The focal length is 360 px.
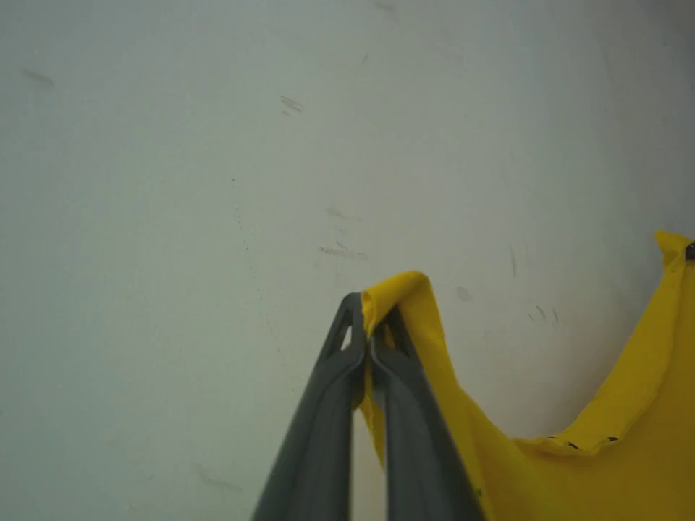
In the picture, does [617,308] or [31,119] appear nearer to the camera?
[31,119]

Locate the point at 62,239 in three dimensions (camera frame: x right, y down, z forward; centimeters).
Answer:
(-18.0, -1.4, 23.8)

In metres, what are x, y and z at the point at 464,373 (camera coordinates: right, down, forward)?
(0.082, 0.080, 0.249)

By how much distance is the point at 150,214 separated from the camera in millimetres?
257

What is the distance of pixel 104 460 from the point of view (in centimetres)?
17.8

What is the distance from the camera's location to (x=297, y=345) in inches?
8.22

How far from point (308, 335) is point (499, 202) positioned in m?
0.174

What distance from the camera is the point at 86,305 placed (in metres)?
0.225

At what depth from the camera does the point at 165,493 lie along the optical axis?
0.187m

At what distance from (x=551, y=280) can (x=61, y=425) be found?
32.0 centimetres

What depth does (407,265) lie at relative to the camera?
23.6 cm

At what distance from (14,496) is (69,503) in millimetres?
23

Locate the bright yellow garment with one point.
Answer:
(599, 464)

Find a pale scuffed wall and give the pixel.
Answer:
[208, 145]

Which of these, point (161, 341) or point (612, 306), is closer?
point (161, 341)

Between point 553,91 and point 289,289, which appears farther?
point 553,91

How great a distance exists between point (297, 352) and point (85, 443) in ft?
0.344

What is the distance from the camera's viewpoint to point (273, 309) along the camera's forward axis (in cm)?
20.6

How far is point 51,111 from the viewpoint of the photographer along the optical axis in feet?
0.842
